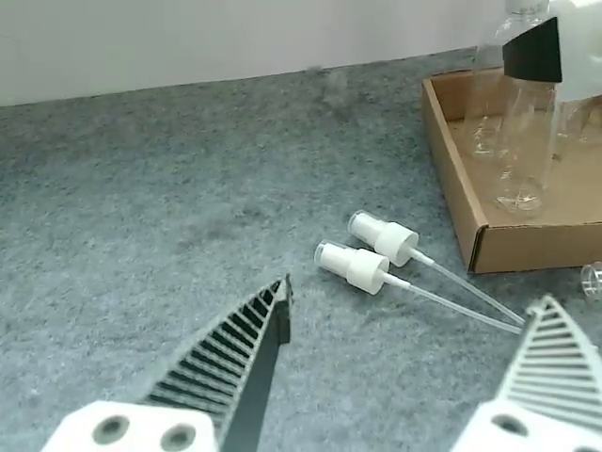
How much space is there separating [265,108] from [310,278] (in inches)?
7.84

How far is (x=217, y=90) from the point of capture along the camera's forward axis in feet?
1.412

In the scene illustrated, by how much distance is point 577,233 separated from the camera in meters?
0.214

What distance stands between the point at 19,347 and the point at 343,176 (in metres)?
0.242

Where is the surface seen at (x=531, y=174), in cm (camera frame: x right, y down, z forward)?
(15.8, -3.5, 29.1)

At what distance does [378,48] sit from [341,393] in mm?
332

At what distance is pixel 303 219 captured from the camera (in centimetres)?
29.6

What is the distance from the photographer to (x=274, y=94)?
41.1 cm

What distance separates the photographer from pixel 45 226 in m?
0.334

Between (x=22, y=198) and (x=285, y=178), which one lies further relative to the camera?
(x=22, y=198)

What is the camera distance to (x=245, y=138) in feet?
1.215

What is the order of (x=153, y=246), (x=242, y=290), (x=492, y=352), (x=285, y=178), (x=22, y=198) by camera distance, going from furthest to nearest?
(x=22, y=198)
(x=285, y=178)
(x=153, y=246)
(x=242, y=290)
(x=492, y=352)

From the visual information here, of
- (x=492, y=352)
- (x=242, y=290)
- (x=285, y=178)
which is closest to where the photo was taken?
(x=492, y=352)

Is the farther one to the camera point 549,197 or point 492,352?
point 549,197

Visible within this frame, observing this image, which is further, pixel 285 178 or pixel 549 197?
pixel 285 178

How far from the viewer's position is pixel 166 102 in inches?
17.01

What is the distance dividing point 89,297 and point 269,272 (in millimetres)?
120

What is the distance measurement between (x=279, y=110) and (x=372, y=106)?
0.275 ft

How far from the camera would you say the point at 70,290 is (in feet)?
0.940

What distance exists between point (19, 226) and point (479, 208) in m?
0.338

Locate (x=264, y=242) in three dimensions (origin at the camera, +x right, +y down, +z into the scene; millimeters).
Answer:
(-24, 11, 288)

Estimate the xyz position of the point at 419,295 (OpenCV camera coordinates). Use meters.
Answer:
(0.068, 0.040, 0.244)

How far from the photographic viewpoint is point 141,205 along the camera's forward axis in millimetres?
332
